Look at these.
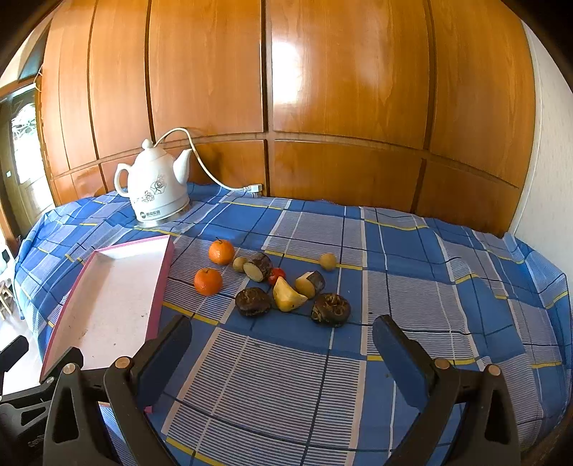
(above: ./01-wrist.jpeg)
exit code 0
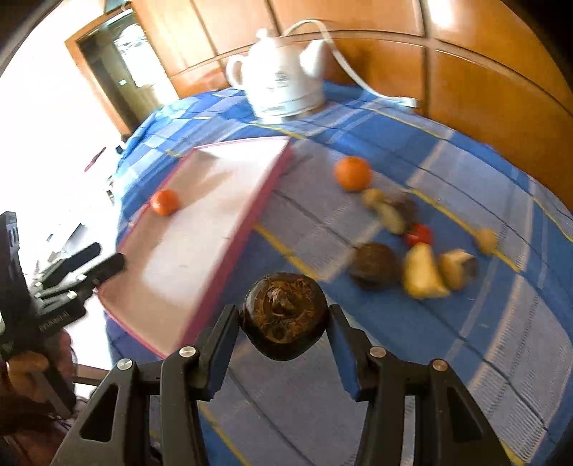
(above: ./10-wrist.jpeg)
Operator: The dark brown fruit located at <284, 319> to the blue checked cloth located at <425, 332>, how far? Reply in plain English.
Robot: The direct distance between the dark brown fruit located at <284, 319> and the blue checked cloth located at <425, 332> works out to 0.127 m.
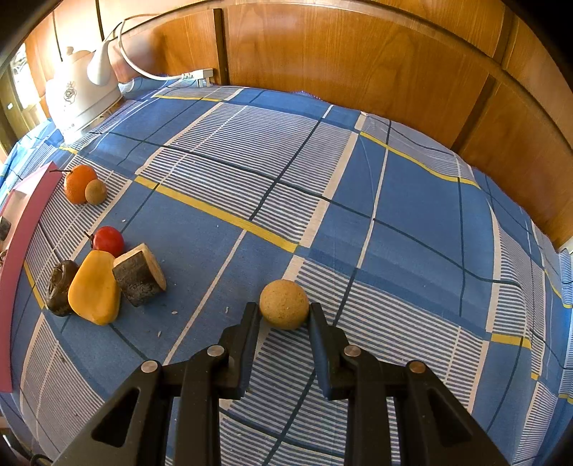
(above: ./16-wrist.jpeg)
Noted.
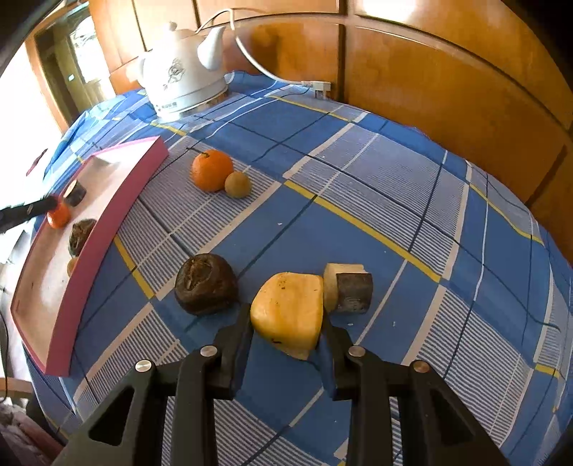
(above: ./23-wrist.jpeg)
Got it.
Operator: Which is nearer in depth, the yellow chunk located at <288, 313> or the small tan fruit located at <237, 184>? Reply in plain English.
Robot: Between the yellow chunk located at <288, 313> and the small tan fruit located at <237, 184>, the one that comes first in depth is the yellow chunk.
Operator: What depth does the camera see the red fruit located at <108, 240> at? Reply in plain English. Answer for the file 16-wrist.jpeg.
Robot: The scene depth at the red fruit located at <108, 240> is 0.120 m.
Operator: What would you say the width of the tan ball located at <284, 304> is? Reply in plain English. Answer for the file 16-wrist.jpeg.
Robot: The breadth of the tan ball located at <284, 304> is about 0.026 m.
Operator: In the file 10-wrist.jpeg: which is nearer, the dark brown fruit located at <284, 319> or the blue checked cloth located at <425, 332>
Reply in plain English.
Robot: Between the dark brown fruit located at <284, 319> and the blue checked cloth located at <425, 332>, the one that comes first in depth is the dark brown fruit.
